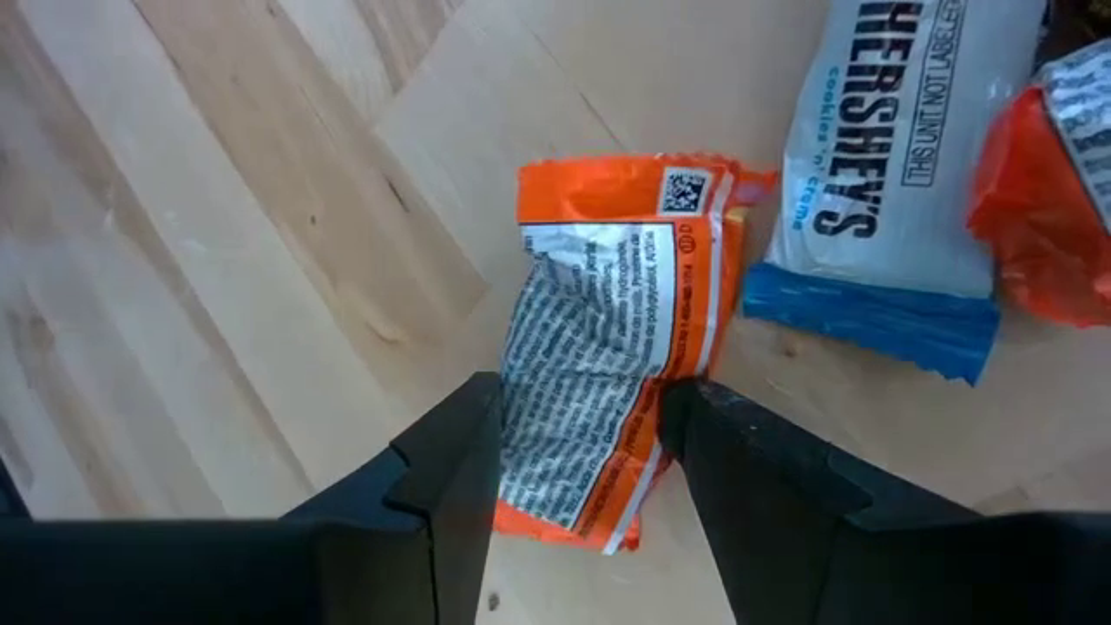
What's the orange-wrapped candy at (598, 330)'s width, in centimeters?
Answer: roughly 3.4 cm
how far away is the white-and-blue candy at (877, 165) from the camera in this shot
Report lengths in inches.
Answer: roughly 2.6 in
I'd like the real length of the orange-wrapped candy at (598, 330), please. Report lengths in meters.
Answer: roughly 0.068 m
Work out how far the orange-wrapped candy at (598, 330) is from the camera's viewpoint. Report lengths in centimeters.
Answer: roughly 9.1 cm
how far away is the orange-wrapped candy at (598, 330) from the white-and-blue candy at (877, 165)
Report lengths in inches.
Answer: roughly 1.8 in
